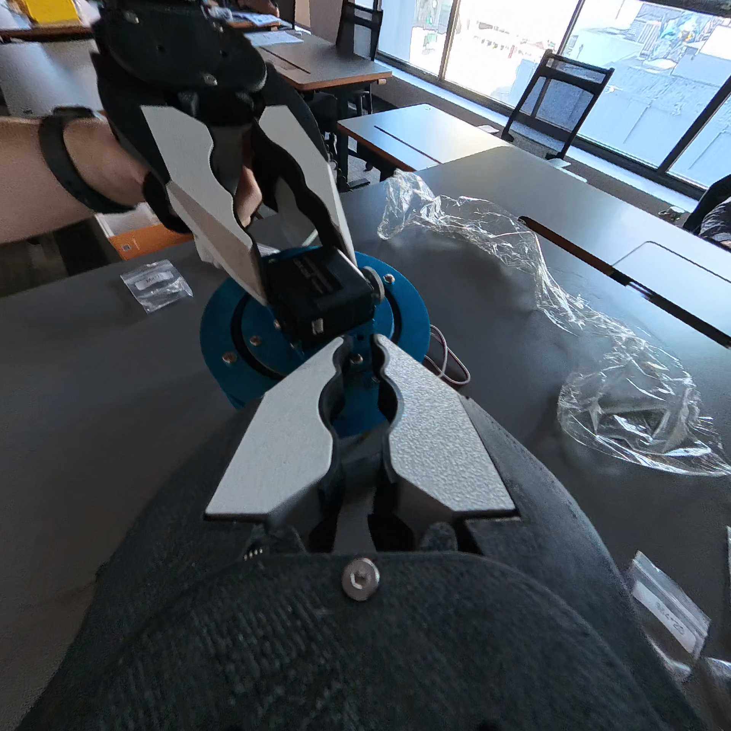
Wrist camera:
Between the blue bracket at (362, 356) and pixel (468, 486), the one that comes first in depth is pixel (468, 486).
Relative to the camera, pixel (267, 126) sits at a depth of 6 inches.
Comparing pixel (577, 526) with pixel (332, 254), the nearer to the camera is pixel (577, 526).
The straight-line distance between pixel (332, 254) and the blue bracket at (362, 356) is 2 inches.
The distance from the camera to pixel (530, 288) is 12 inches.
